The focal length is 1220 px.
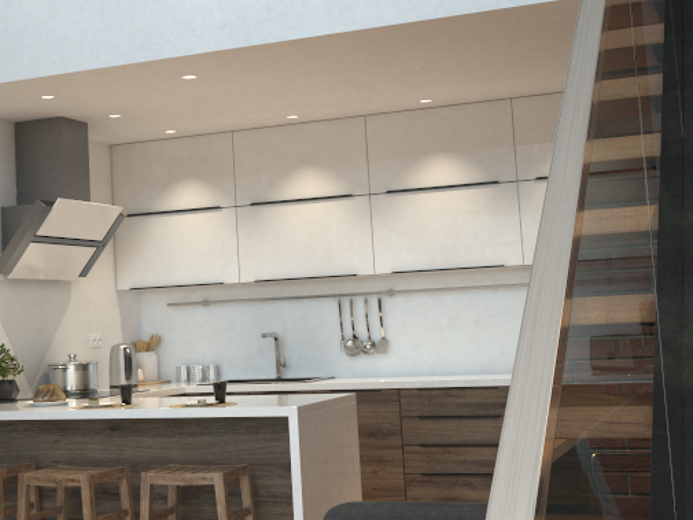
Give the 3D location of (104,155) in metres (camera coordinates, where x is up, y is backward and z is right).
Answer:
(0.67, -7.70, -1.55)

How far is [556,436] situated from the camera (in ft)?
2.60

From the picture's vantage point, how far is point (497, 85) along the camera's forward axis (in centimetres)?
658

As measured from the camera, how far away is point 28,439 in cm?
577

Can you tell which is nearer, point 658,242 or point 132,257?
point 658,242

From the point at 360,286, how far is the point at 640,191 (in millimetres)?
6046

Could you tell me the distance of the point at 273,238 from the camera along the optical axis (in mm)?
7408

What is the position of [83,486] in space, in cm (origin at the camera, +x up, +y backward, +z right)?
(-96, -510, -111)

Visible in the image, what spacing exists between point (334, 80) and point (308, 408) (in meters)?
1.77

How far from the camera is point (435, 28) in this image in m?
5.15

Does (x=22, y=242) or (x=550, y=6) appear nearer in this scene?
(x=550, y=6)

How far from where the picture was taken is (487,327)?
24.0 ft

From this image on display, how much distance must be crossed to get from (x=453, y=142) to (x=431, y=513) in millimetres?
3773

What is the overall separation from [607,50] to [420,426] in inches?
222

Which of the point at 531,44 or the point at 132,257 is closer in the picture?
the point at 531,44

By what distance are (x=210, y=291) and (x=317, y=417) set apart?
8.79ft

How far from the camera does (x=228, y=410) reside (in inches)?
205

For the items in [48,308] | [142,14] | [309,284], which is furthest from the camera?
[309,284]

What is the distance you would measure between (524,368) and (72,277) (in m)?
6.53

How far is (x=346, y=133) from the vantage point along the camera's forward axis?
287 inches

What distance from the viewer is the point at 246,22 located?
5.24m

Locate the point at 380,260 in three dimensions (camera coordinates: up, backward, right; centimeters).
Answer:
(0, -719, 19)

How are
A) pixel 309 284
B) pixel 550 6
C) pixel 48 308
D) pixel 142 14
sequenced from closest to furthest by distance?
pixel 550 6 < pixel 142 14 < pixel 48 308 < pixel 309 284
